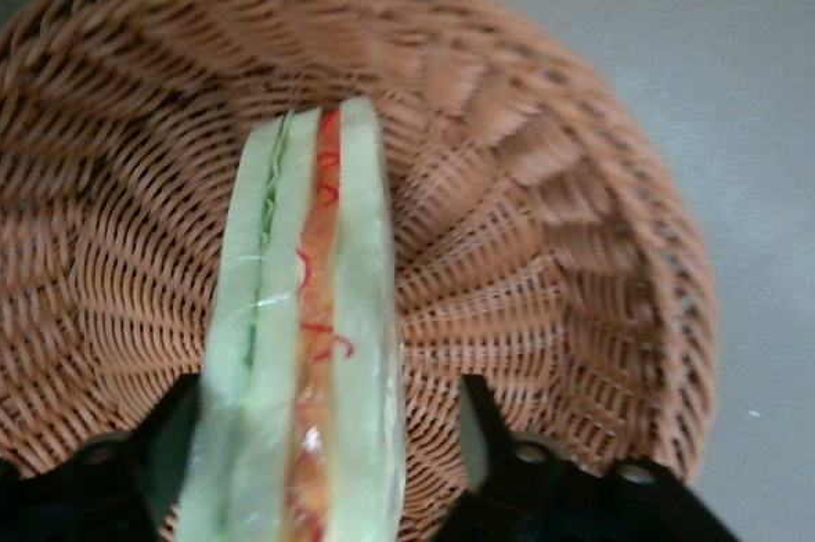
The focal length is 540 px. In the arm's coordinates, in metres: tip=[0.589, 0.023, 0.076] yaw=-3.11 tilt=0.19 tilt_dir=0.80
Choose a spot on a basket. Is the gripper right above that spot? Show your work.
Basket: at (551, 198)
Going straight down, the gripper lands at: (336, 389)
Gap right in the picture ≈ 0.069 m
Gap up in the picture ≈ 0.049 m
Picture right, in the arm's axes = (cos(yaw), sin(yaw)) = (cos(-3.11), sin(-3.11)) = (-1.000, -0.032)
Picture up, in the arm's axes = (-sin(yaw), cos(yaw)) = (0.032, -1.000)
Move = gap right × picture right + gap up × picture up = 0.069 × (-1.000, -0.032) + 0.049 × (0.032, -1.000) = (-0.067, -0.051) m
New position = tip + move = (0.589, 0.023) + (-0.067, -0.051) = (0.522, -0.028) m
Length of the move = √((-0.067)² + (-0.051)²) = 0.084 m
Lined up (within 0.02 m)? 0.084 ≥ 0.02, so no
